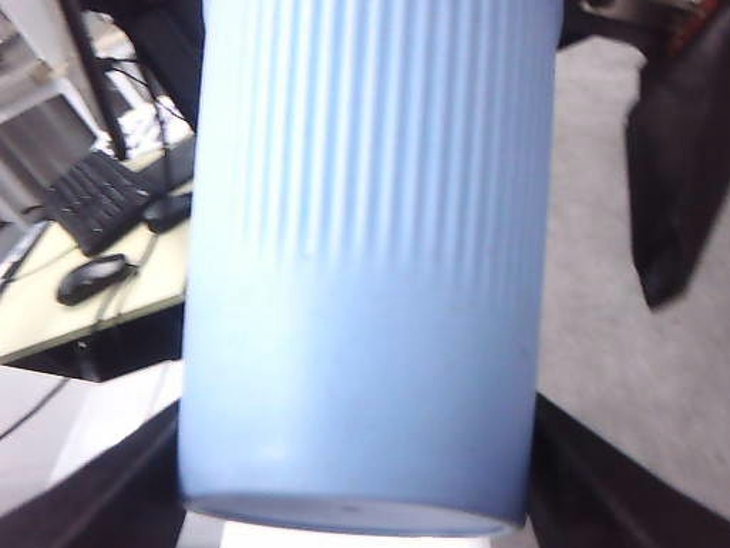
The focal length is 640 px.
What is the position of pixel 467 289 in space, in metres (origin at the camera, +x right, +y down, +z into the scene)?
(0.014, 0.002, 0.087)

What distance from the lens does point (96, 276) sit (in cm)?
85.6

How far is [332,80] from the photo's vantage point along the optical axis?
0.087 m

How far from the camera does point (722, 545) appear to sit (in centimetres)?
7.5

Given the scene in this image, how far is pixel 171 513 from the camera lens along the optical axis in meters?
0.105

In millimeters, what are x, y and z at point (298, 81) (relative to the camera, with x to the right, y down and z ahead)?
(-9, -27, 89)

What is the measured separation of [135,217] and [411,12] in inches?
37.19

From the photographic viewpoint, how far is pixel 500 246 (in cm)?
9.1

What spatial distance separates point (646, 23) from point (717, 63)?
0.024m

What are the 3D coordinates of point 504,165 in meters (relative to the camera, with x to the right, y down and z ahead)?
(0.020, -0.015, 0.092)

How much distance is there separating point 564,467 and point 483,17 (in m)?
0.067

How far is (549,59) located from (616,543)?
71mm

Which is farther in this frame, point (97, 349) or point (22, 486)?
point (97, 349)

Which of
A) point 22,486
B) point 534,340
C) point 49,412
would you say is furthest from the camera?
point 49,412

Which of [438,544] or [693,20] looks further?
[438,544]

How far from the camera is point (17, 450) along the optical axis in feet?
2.110

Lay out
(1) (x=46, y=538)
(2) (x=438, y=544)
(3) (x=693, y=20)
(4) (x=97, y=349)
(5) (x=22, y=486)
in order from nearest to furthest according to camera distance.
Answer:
(1) (x=46, y=538), (3) (x=693, y=20), (2) (x=438, y=544), (5) (x=22, y=486), (4) (x=97, y=349)

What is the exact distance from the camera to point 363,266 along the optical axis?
8.4 centimetres

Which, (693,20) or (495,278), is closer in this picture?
(495,278)

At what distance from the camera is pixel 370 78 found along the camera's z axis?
0.087 metres

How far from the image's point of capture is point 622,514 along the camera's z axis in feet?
0.271
